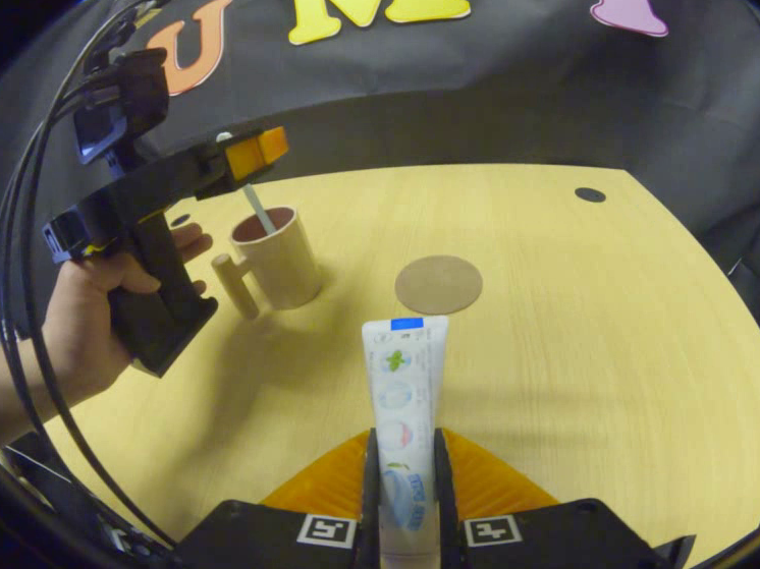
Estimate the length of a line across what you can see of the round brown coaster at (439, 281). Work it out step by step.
True span: about 9.0 cm
Opposite edges: (395, 285), (481, 285)
Span in the image = 481 - 395 = 86 px
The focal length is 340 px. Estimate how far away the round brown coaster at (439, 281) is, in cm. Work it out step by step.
Distance = focal length * true span / span in the image = 340 * 9.0 / 86 = 35.6 cm
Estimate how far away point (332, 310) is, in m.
0.342
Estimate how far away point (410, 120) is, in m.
0.534
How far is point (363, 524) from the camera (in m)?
0.074
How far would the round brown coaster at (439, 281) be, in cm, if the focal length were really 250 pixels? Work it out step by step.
Distance = focal length * true span / span in the image = 250 * 9.0 / 86 = 26.2 cm
